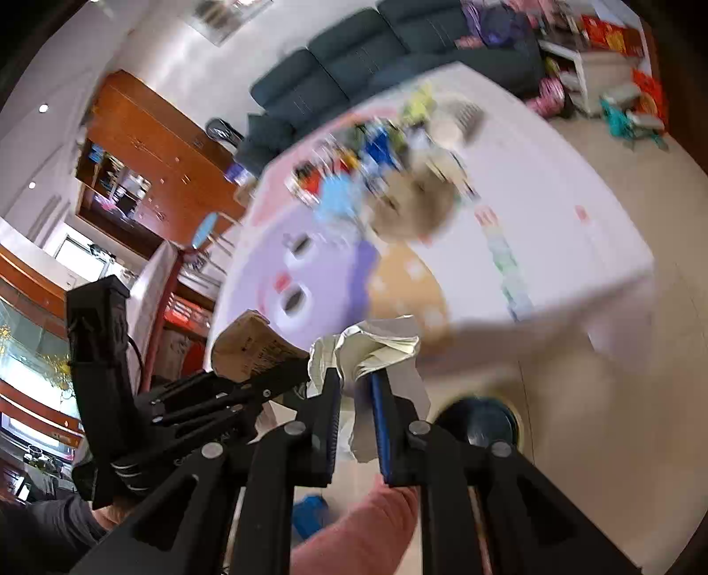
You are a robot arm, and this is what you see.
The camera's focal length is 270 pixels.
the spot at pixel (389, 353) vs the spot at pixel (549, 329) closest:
The spot at pixel (389, 353).
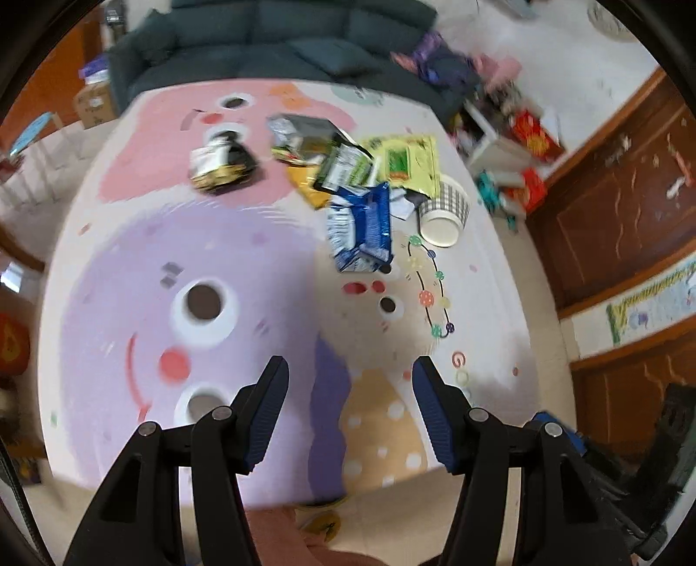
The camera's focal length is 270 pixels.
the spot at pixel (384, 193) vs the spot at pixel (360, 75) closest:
The spot at pixel (384, 193).
